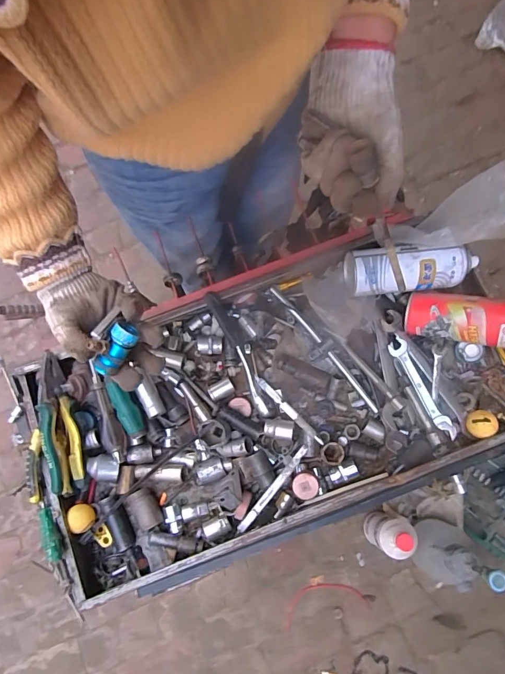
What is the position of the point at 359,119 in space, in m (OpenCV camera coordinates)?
(0.095, -0.191, 0.373)

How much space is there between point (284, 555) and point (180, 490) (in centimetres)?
71.2

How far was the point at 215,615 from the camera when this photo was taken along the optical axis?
1104mm

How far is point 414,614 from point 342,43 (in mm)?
1339

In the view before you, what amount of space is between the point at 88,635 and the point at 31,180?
120.9 cm

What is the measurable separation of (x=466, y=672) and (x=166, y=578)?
1.103 meters

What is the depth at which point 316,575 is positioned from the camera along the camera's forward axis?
1.131 meters

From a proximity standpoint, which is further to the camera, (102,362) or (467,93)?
(467,93)

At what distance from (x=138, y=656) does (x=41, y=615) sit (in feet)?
0.964

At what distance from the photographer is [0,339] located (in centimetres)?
134.6

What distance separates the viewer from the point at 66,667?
105.1 cm

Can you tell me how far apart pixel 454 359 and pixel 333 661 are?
97.3 cm

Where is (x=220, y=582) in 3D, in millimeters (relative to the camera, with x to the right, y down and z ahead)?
(-93, 712, 1131)

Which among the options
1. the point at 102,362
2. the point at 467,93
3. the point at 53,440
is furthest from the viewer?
the point at 467,93

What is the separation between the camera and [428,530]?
0.994m

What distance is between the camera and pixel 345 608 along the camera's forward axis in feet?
3.648

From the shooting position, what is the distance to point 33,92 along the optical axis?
0.413m

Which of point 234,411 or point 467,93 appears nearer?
point 234,411

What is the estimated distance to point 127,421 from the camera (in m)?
0.575

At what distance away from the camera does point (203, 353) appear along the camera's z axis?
0.638 metres

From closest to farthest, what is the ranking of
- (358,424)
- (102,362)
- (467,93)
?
1. (102,362)
2. (358,424)
3. (467,93)

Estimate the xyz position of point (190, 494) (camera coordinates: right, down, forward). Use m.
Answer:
(-0.092, 0.237, 0.597)
